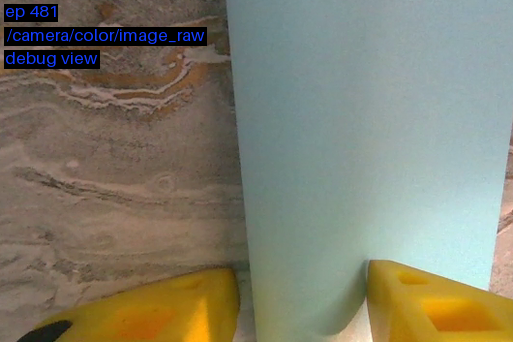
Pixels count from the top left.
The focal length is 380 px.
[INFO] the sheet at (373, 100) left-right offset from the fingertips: 18 mm right
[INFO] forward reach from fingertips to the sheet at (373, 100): 18 mm
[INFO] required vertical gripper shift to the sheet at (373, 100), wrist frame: 41 mm up
